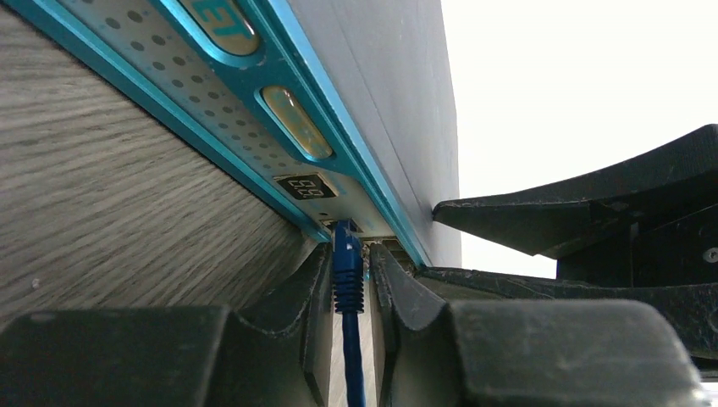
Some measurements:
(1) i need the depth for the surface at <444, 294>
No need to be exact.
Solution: The surface at <444, 294> sits about 170 millimetres away.
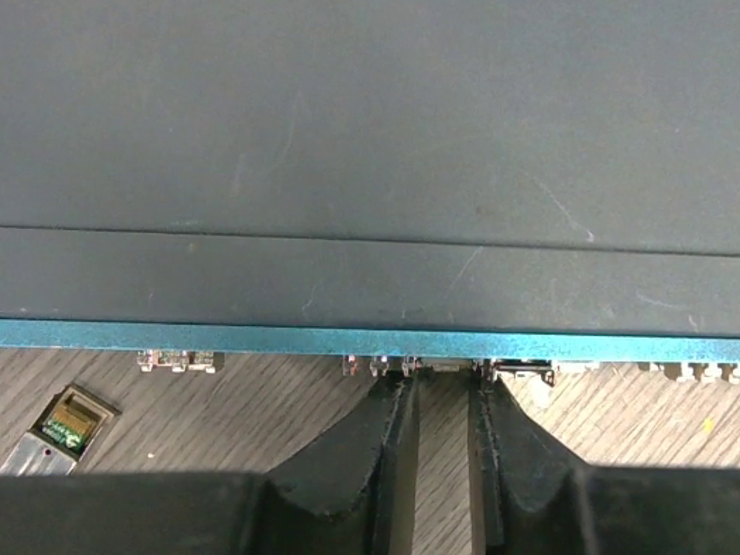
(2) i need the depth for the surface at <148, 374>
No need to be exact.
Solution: The surface at <148, 374> sits about 153 millimetres away.
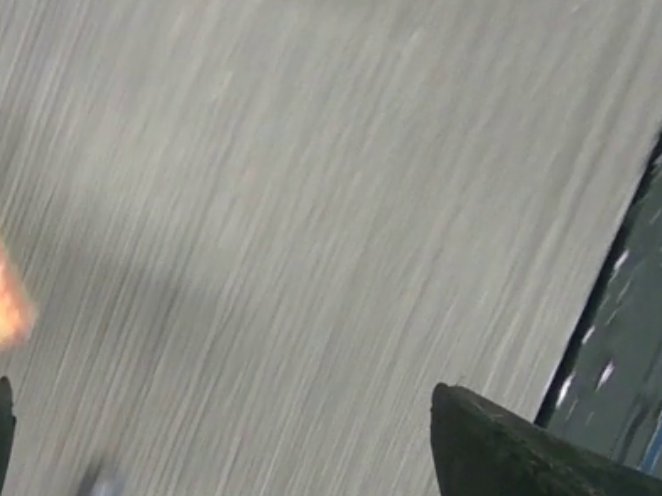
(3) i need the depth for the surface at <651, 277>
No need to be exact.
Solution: The surface at <651, 277> sits about 325 millimetres away.
